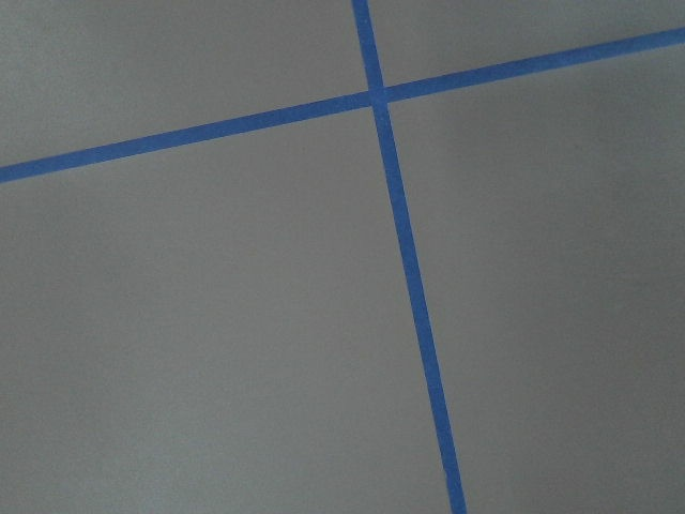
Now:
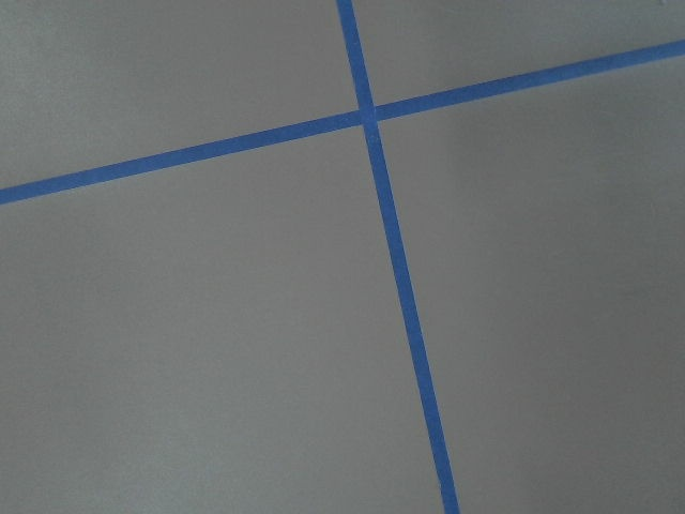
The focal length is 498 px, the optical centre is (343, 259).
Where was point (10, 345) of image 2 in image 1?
[6, 329]
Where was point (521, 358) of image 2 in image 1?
[531, 349]
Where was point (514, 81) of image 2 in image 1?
[529, 63]
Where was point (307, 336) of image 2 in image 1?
[312, 324]
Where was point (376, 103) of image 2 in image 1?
[386, 84]
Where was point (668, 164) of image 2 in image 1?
out of view
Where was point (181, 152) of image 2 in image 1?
[183, 132]
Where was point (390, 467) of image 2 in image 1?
[394, 458]
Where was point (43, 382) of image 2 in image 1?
[40, 368]
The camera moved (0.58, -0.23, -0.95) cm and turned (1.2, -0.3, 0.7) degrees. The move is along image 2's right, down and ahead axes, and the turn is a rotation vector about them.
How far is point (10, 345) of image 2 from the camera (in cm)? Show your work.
In image 1: (6, 329)
Lens distortion: small
Corrected for the turn = (6, 329) rotated by (-1.2, 0.3, -0.7) degrees = (10, 344)
Shift in y = 344 - 345 = -1 px, too small to triangulate
Depth ≈ 34.0 cm
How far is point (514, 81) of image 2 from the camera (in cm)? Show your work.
In image 1: (529, 63)
Lens distortion: small
Corrected for the turn = (529, 63) rotated by (-1.2, 0.3, -0.7) degrees = (528, 72)
Shift in x = 528 - 514 = 14 px
Pixels from centre = 528 - 343 = 185 px
Depth = (focal length · move right - pixels from centre · move ahead) / shift = (498 · 0.58 - 185 · (-0.95)) / 14 = (288.84 - (-175.75)) / 14 = 464.59 / 14 = 33.2 cm
